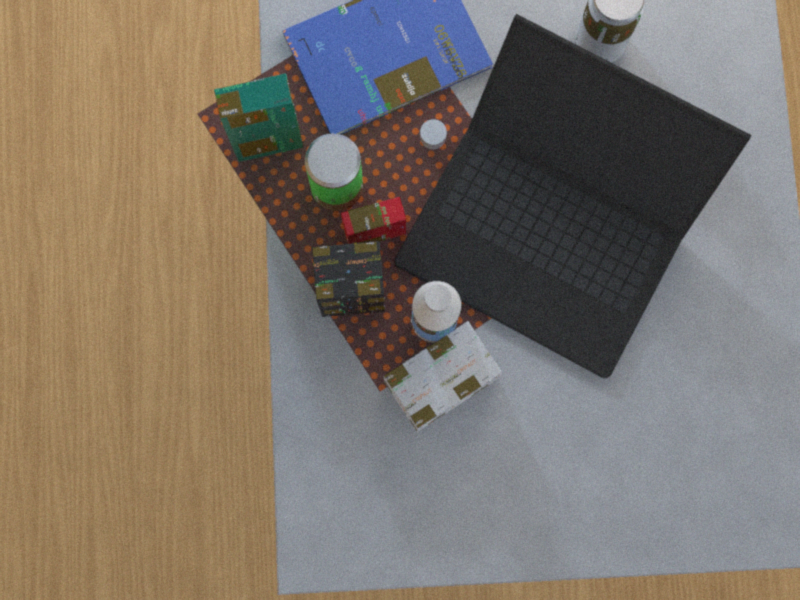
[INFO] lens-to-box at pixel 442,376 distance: 1.50 m
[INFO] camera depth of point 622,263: 1.57 m
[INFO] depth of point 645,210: 1.57 m
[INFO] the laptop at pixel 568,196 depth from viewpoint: 1.59 m
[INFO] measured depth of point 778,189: 1.61 m
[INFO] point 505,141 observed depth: 1.60 m
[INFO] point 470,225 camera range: 1.58 m
